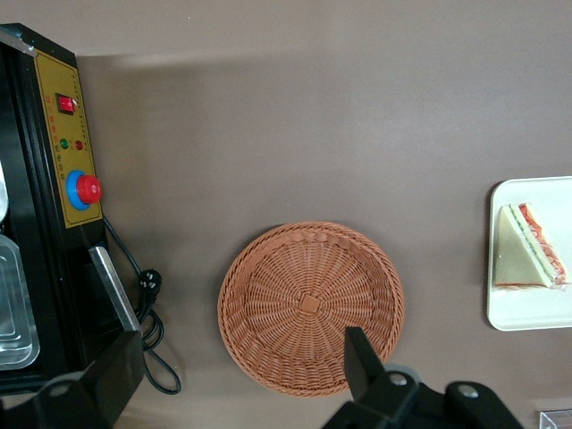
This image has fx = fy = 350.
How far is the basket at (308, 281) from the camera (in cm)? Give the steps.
Actual size ≈ 29.0 cm
Opposite edges: (236, 361), (383, 252)
Apparent size = √((383 − 236)² + (361 − 252)²) = 183 px
Depth = focal length × actual size ÷ apparent size = 350 × 29.0 ÷ 183 = 55.5 cm
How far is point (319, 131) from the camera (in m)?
0.557
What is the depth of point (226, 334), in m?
0.547
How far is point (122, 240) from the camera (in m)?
0.577
